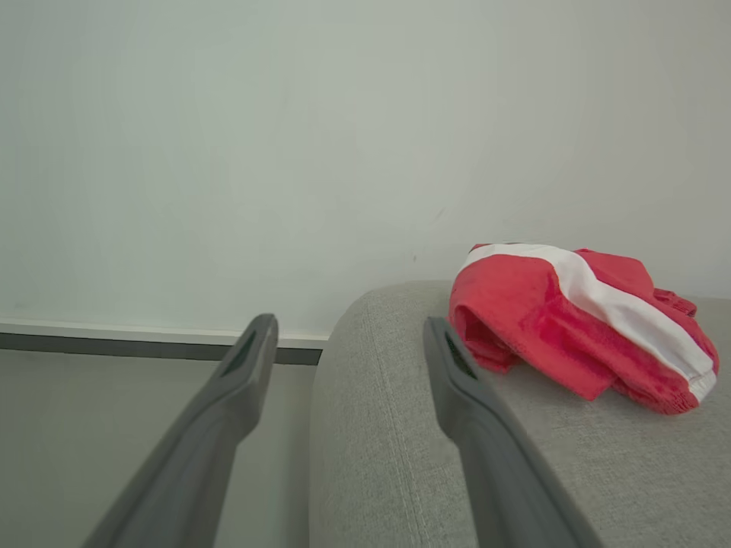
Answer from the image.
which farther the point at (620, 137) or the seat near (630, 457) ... point at (620, 137)
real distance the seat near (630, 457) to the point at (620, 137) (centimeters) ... 57
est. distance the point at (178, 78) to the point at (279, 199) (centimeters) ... 21
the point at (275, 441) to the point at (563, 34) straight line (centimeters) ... 74
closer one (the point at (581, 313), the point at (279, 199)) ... point at (581, 313)
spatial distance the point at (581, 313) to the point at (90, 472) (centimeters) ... 63
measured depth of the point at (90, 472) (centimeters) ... 48
